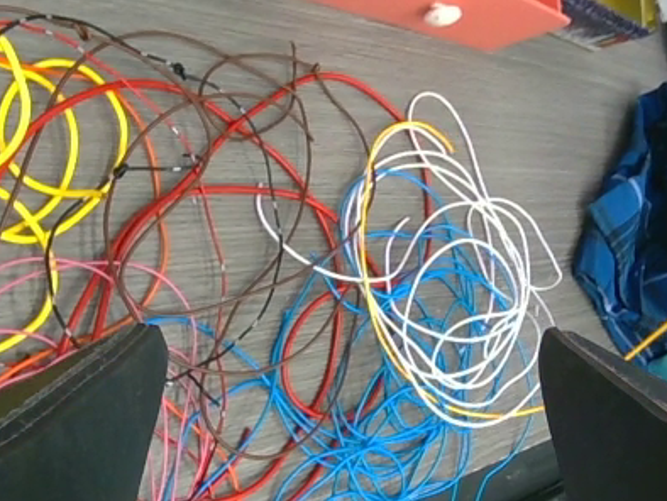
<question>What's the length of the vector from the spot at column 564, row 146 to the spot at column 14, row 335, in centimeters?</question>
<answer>Around 42.7 cm, point to point.</answer>
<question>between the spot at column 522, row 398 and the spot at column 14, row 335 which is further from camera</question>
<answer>The more distant is the spot at column 522, row 398.</answer>
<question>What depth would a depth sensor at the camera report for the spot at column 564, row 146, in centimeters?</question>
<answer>52.8 cm or so.</answer>
